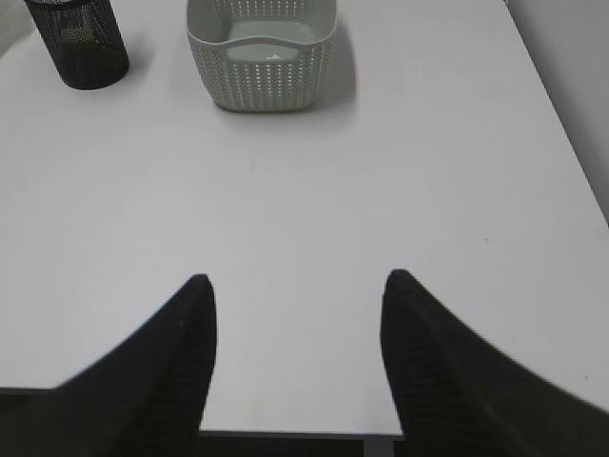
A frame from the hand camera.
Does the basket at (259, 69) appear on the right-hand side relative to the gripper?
No

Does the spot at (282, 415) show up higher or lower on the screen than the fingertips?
Lower

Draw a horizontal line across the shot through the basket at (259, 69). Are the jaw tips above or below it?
Below

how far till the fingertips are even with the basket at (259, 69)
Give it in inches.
~13.8 in

